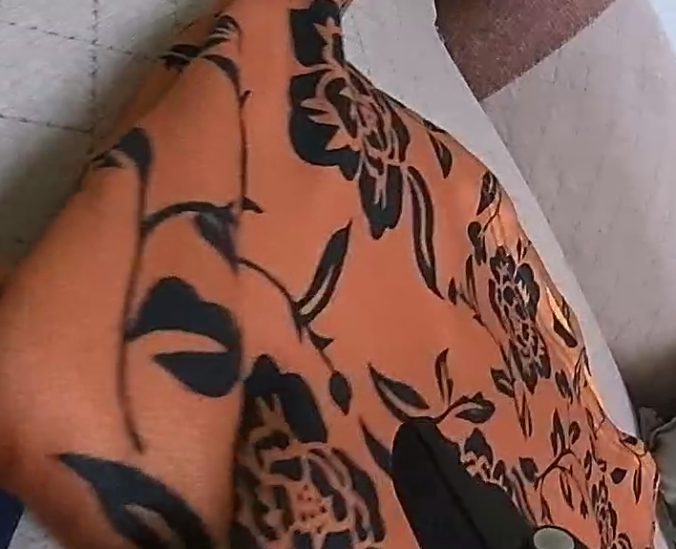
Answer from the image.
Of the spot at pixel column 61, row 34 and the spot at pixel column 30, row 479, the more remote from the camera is the spot at pixel column 61, row 34.
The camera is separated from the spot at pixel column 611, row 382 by 0.59 meters.
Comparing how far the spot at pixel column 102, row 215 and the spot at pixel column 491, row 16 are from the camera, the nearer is the spot at pixel column 102, row 215.
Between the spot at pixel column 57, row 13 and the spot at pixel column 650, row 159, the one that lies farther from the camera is the spot at pixel column 650, row 159.
